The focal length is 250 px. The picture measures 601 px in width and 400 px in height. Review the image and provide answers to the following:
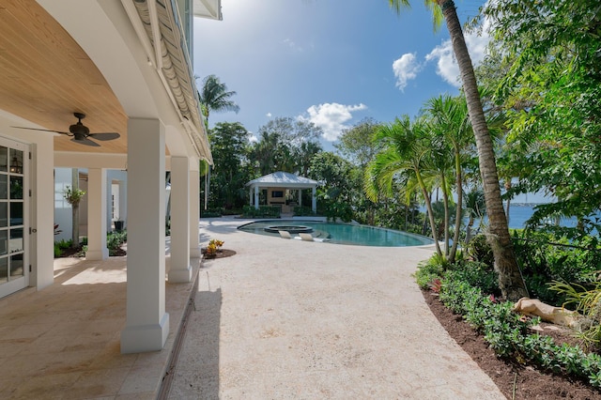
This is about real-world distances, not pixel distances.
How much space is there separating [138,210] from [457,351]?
4063mm

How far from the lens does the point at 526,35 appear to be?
13.0 feet

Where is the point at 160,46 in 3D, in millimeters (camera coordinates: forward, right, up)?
(1815, -1017, 1112)

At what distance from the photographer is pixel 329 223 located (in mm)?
19500

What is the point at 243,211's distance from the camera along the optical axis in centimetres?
2323

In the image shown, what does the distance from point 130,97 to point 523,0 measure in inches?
221

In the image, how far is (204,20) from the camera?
6559 mm

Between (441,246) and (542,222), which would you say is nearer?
(542,222)

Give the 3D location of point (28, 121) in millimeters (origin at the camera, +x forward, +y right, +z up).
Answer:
(4145, -4496, 1297)

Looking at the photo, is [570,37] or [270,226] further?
[270,226]

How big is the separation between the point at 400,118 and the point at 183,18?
4.55m

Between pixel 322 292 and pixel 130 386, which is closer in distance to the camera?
pixel 130 386

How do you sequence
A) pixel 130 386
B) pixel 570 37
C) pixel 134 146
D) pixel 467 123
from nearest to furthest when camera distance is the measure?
pixel 130 386 < pixel 134 146 < pixel 570 37 < pixel 467 123

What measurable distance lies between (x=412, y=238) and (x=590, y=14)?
11441 mm

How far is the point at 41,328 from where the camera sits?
128 inches

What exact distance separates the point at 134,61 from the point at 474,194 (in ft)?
32.6

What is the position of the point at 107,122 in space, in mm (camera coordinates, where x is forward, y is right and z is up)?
(4148, -3195, 1282)

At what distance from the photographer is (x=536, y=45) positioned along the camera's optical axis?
3.67 m

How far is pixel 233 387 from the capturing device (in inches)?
95.0

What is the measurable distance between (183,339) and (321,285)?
9.20 feet

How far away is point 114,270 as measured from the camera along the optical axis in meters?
6.05

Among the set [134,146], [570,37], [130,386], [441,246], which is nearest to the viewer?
[130,386]

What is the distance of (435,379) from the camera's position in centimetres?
256
